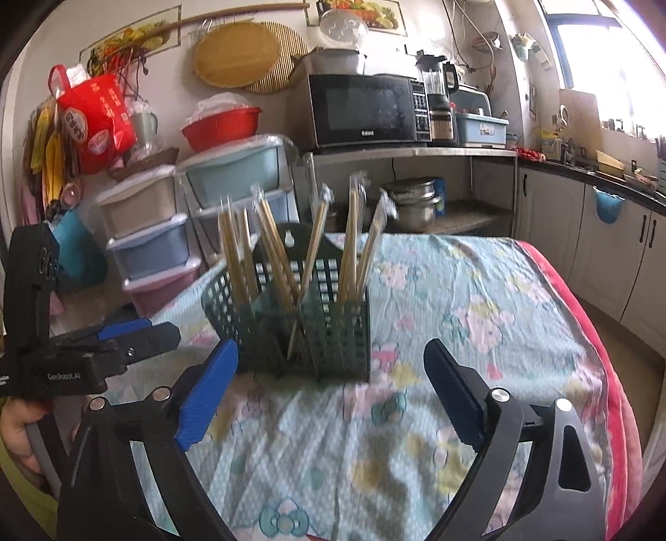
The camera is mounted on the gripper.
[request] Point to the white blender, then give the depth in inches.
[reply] I don't see the white blender anywhere in the frame.
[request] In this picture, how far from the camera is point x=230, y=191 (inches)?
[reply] Somewhere near 28.7 inches.
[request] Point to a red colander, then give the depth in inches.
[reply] x=221, y=129, 25.5 inches
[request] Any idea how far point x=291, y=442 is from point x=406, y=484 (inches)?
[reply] My estimate is 4.5 inches.
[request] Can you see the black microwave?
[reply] Yep.
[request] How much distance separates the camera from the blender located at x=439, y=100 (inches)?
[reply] About 31.7 inches.
